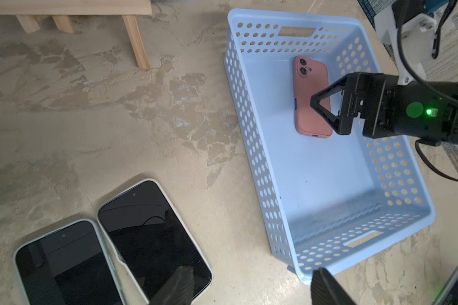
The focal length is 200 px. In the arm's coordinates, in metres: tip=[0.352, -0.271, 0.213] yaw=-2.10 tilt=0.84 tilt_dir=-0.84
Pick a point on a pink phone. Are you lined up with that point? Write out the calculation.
Pink phone: at (310, 71)
Going straight down, the gripper lands at: (207, 249)
Offset right in the picture ≈ 0.166 m
Offset up in the picture ≈ 0.289 m
Picture right, in the arm's axes = (cos(yaw), sin(yaw)) = (cos(-2.10), sin(-2.10)) = (-0.505, -0.863)
Picture up, in the arm's axes = (-sin(yaw), cos(yaw)) = (0.863, -0.505)
Move = offset right * picture right + offset up * picture up = 0.166 * (-0.505, -0.863) + 0.289 * (0.863, -0.505) = (0.166, -0.289) m
Goal = tip + move = (0.352, -0.271) + (0.166, -0.289) = (0.518, -0.560) m
Length of the move = sqrt(0.166^2 + (-0.289)^2) = 0.333 m
Lined up (within 0.02 m)? 0.333 >= 0.02, so no
